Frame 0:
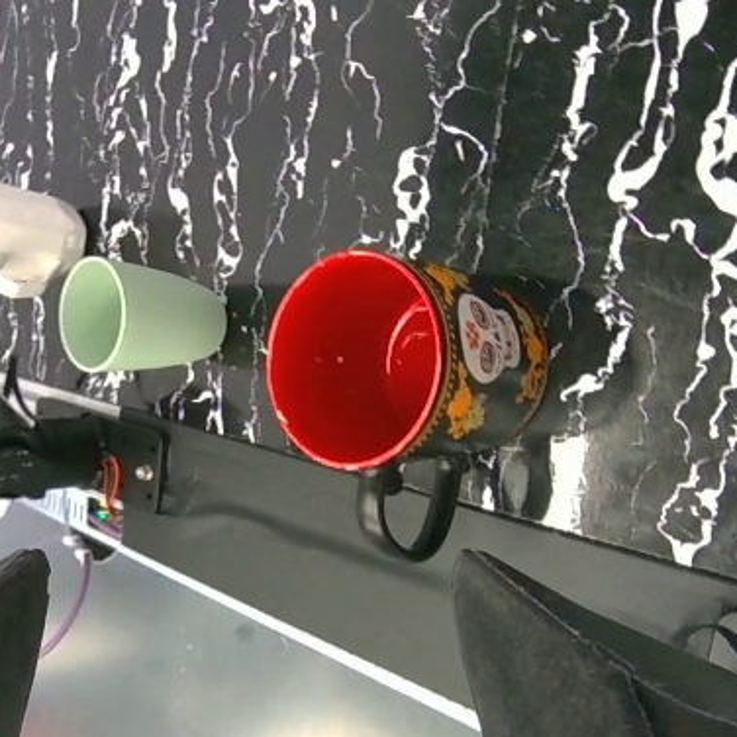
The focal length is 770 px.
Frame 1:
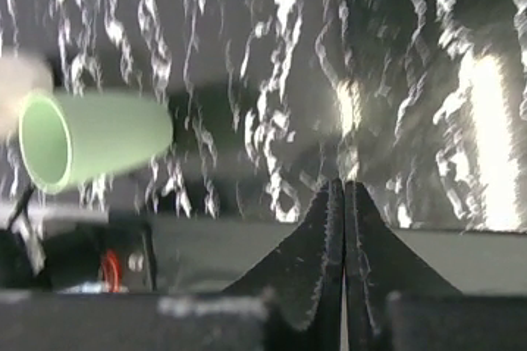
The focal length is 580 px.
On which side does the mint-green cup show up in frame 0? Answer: left
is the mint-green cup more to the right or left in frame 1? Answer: left
